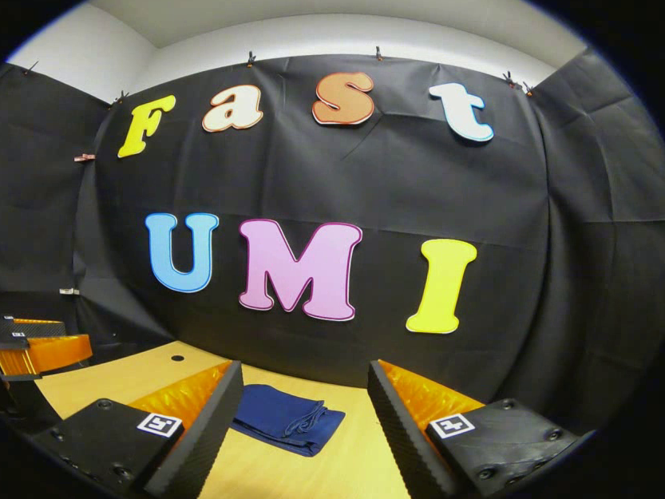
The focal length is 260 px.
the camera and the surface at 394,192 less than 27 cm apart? no
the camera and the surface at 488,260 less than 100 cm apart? yes
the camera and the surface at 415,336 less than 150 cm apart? yes
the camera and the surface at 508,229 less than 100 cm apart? yes
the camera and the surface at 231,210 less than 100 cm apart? yes
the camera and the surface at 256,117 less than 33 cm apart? no
